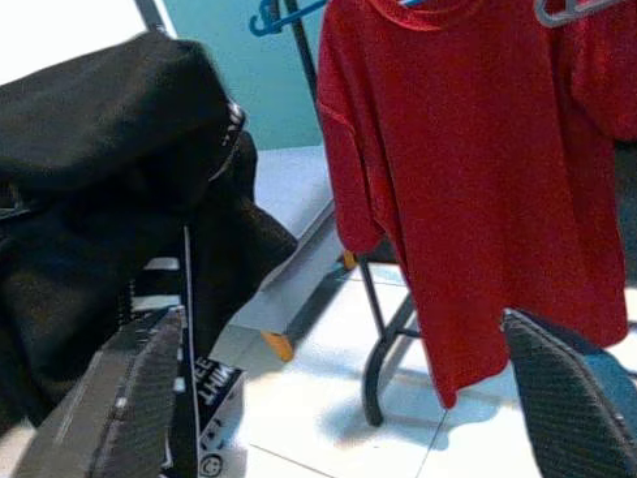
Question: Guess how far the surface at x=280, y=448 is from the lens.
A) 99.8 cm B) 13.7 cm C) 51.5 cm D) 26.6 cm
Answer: A

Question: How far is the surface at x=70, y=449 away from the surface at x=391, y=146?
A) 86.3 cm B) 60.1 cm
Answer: B

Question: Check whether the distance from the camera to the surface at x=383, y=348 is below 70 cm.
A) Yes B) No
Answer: B

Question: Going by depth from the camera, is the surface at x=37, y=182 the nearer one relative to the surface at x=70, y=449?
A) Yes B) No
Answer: B

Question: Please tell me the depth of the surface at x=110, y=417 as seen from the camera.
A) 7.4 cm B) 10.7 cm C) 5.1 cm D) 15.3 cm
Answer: A

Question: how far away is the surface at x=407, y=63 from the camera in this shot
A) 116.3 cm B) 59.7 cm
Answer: B

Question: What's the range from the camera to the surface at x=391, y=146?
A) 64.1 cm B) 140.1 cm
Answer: A

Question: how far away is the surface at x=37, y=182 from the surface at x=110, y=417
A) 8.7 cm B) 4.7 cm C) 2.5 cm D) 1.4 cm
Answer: A

